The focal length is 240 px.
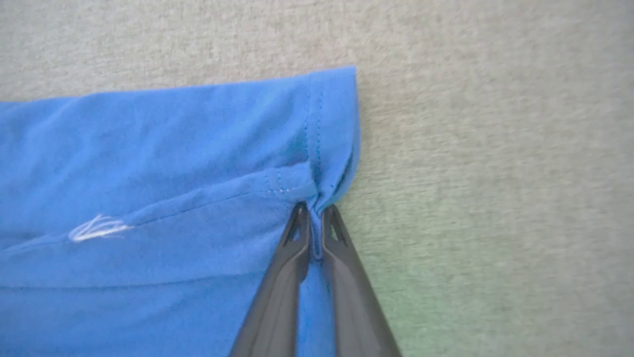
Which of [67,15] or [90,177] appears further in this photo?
[67,15]

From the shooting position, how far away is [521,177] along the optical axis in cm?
9.9

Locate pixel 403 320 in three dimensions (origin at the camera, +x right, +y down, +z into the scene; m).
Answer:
(0.038, 0.061, 0.103)

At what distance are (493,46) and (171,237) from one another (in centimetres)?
15.8

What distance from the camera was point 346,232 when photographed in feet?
0.268

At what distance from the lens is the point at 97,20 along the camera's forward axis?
121mm

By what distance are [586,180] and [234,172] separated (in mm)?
147

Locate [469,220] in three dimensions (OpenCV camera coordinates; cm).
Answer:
(6.3, 1.8, 10.0)

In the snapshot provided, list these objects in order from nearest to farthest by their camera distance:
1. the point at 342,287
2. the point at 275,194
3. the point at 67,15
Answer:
the point at 342,287 < the point at 275,194 < the point at 67,15

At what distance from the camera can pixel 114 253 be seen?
0.101 meters

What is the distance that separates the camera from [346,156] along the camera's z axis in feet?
0.306

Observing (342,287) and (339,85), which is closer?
(342,287)

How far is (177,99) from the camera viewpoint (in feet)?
0.336

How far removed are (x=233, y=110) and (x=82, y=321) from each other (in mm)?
115

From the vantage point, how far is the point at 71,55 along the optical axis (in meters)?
0.121

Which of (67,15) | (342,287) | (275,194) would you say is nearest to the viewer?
(342,287)

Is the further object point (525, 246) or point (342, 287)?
point (525, 246)

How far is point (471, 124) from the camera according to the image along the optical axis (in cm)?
10.1

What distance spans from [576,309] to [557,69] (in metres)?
0.103

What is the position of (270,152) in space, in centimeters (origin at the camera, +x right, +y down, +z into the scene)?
(-1.8, -1.0, 9.8)

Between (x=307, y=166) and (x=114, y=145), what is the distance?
0.086m

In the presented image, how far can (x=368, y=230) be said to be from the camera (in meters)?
0.103

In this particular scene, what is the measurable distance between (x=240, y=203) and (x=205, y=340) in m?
0.060
